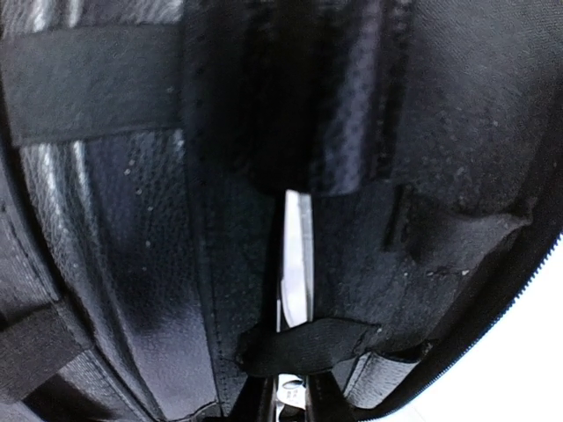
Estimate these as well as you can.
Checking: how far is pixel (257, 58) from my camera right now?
about 1.6 in
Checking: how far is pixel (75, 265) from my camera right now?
about 1.9 in
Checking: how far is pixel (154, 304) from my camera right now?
about 2.4 in
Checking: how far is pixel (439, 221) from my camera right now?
about 2.3 in
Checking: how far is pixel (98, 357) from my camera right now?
about 2.4 in
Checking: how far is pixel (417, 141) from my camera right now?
about 2.1 in
